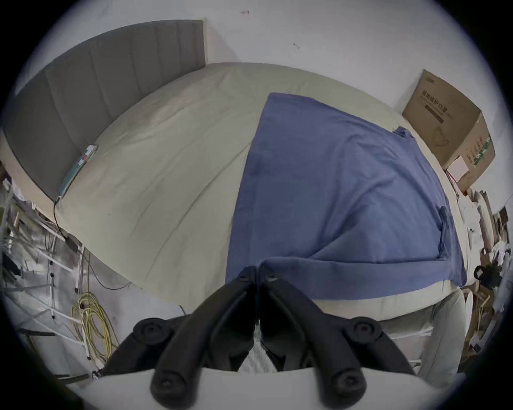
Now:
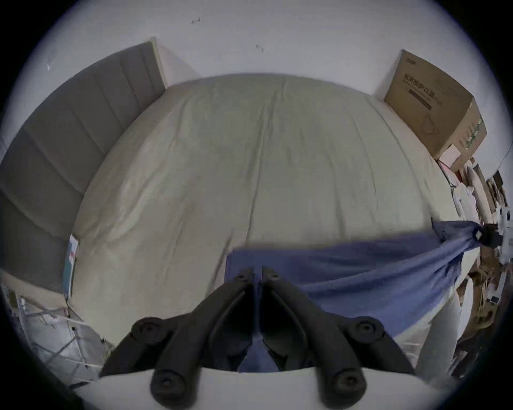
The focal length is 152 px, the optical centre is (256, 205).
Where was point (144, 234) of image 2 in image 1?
[169, 135]
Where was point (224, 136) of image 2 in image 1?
[258, 92]
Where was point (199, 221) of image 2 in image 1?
[227, 129]
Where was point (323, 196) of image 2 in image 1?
[339, 139]
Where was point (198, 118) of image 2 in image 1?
[236, 81]
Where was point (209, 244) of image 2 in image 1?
[234, 142]
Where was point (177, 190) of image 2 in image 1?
[211, 112]
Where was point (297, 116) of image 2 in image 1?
[321, 96]
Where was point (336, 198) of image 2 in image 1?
[351, 144]
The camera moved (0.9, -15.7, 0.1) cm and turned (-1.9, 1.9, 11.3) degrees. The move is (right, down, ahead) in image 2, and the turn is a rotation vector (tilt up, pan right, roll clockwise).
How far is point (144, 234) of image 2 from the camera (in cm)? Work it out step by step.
In image 1: (169, 135)
Lens distortion: too large to triangulate
Estimated depth ~ 22.5 cm
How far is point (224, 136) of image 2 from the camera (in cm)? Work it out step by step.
In image 1: (258, 92)
Lens distortion: too large to triangulate
Estimated depth ~ 34.1 cm
